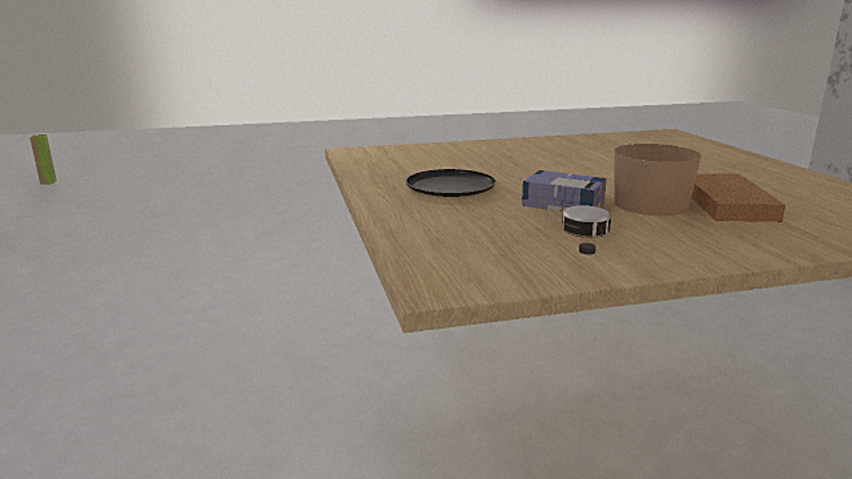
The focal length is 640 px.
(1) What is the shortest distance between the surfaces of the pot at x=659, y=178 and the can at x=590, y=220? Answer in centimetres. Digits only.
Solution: 11
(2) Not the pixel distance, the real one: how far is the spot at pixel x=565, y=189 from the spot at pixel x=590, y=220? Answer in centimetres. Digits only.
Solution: 15
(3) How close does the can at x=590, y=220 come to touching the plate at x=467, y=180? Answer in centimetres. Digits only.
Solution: 23
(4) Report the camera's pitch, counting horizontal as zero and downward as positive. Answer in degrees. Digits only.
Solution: 21
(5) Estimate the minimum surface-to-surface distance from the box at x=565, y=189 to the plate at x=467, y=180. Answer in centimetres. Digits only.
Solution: 9
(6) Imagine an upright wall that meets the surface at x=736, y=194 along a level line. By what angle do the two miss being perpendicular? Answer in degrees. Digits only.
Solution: 0
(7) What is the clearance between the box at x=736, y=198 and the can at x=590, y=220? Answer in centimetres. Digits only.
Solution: 22
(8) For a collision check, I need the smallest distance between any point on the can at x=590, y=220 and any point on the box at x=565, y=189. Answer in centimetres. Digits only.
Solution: 4
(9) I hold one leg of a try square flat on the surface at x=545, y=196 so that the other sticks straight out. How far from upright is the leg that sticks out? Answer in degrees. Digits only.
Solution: 90
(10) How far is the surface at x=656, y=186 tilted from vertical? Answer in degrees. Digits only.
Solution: 5
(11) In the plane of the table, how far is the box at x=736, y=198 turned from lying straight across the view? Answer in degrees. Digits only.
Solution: 86
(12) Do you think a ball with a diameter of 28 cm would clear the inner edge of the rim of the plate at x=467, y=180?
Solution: nope
